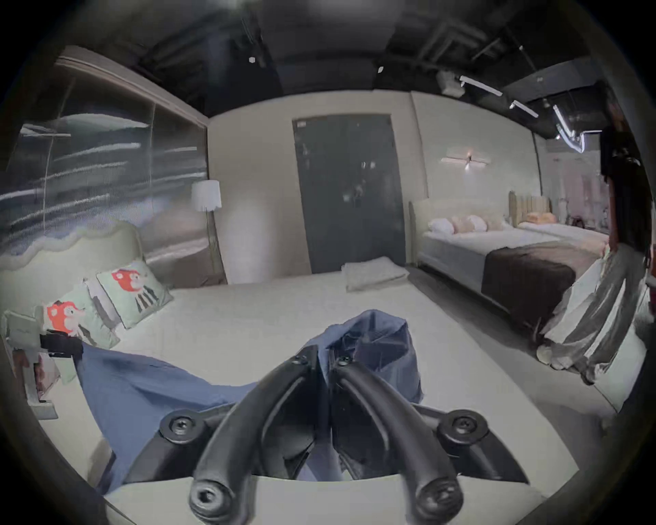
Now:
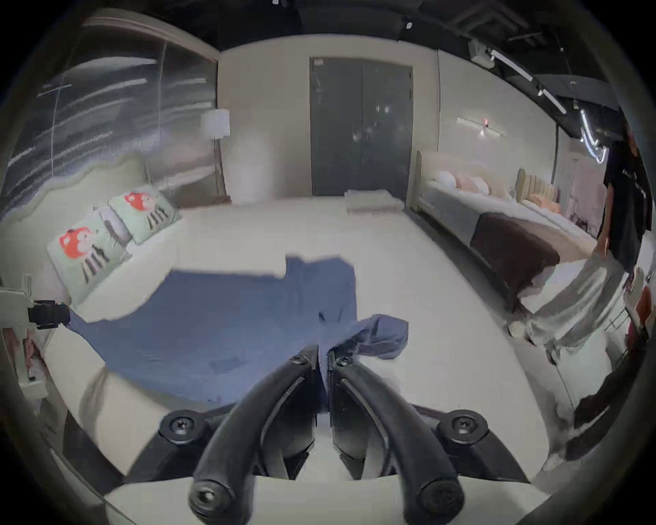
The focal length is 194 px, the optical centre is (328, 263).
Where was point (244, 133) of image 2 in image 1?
[237, 205]
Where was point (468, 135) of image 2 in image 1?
[454, 173]
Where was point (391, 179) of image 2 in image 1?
[387, 237]
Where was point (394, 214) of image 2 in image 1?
[398, 286]
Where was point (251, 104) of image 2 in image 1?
[241, 174]
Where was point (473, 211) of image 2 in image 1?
[477, 254]
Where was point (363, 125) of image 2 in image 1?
[352, 185]
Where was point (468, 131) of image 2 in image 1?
[453, 169]
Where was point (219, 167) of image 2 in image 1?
[214, 240]
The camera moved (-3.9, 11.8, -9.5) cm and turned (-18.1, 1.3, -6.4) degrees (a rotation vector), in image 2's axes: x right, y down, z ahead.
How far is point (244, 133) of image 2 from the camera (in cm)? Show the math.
In image 1: (237, 205)
Lens distortion: too large to triangulate
Estimated depth ≈ 218.3 cm
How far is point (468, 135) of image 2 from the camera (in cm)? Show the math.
In image 1: (454, 173)
Lens distortion: too large to triangulate
Estimated depth ≈ 206.9 cm
